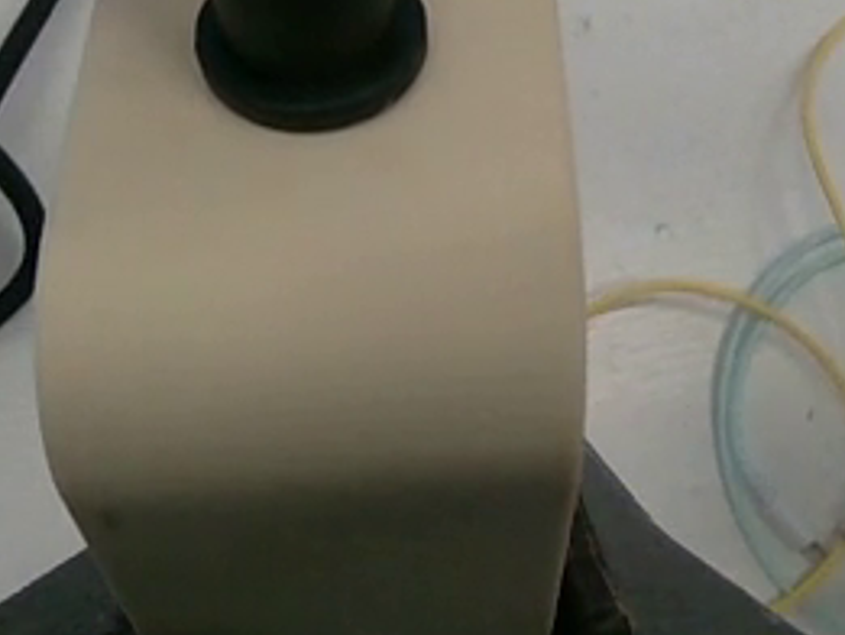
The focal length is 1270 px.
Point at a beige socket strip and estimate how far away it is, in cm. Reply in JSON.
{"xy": [312, 338], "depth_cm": 7.1}
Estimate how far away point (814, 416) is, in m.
0.372
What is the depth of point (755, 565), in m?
0.355
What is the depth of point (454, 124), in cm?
7.7
